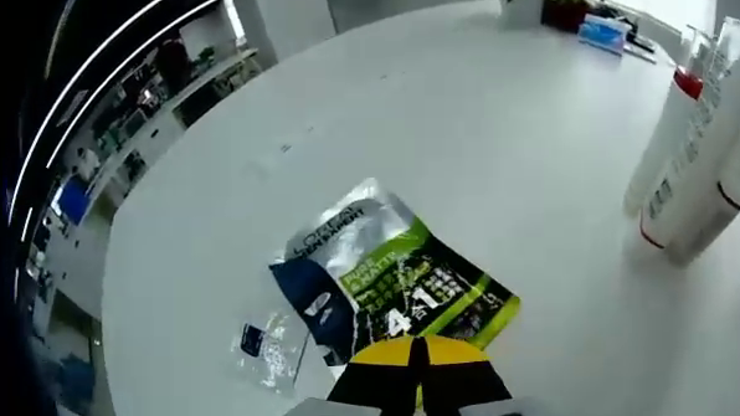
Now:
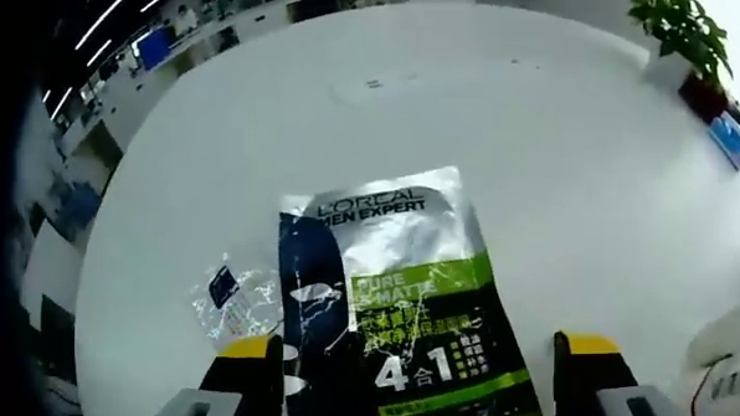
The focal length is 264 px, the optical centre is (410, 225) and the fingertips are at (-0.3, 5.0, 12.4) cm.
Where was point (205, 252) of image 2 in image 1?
[220, 326]
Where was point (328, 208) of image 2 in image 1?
[300, 246]
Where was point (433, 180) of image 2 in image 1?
[362, 192]
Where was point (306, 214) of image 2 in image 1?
[287, 258]
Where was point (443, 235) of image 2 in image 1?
[385, 223]
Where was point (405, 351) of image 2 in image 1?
[398, 302]
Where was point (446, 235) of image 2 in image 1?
[386, 222]
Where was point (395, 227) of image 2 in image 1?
[351, 234]
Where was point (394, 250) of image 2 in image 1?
[357, 248]
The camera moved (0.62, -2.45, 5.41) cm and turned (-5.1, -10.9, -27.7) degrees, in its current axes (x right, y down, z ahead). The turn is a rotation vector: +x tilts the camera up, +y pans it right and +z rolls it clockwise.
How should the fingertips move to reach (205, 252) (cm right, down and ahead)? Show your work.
Same point in image 1: (220, 326)
Lens distortion: too large to triangulate
Depth ≈ 14.4 cm
Right of the camera ≈ -14.5 cm
Down from the camera ≈ 1.9 cm
From the fingertips = (right, down, depth) − fingertips = (-14.5, 1.9, 14.4) − (-0.3, 5.0, 12.4) = (-14.2, -3.1, 2.0) cm
Would the fingertips close on that exact spot? no
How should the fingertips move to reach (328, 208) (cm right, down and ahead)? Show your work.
Same point in image 1: (300, 246)
Lens distortion: too large to triangulate
Depth ≈ 16.1 cm
Right of the camera ≈ -5.2 cm
Down from the camera ≈ -1.1 cm
From the fingertips = (right, down, depth) − fingertips = (-5.2, -1.1, 16.1) − (-0.3, 5.0, 12.4) = (-4.9, -6.1, 3.7) cm
Would the fingertips close on that exact spot? no
